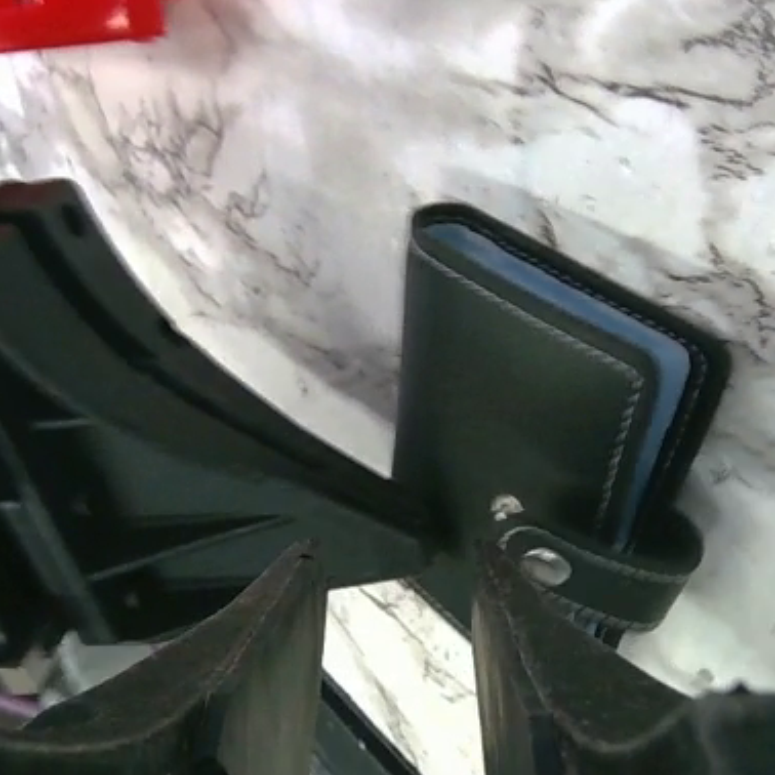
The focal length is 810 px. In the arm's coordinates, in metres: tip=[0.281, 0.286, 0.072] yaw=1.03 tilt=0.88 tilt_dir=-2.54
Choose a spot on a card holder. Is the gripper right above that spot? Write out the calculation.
Card holder: pixel (560, 396)
Where the gripper would land: (533, 481)
Gap right in the image ≈ 0.006 m
Gap up in the image ≈ 0.022 m
Image right, in the arm's axes = (cos(yaw), sin(yaw)) = (cos(1.03), sin(1.03)) = (0.515, 0.857)
Image up, in the arm's axes = (-sin(yaw), cos(yaw)) = (-0.857, 0.515)
Move = gap right * image right + gap up * image up = 0.006 * (0.515, 0.857) + 0.022 * (-0.857, 0.515) = (-0.016, 0.016) m
Goal = tip + move = (0.281, 0.286) + (-0.016, 0.016) = (0.265, 0.302) m
Distance to move = sqrt((-0.016)^2 + 0.016^2) = 0.023 m
Lined up (within 0.02 m)? 0.023 >= 0.02, so no
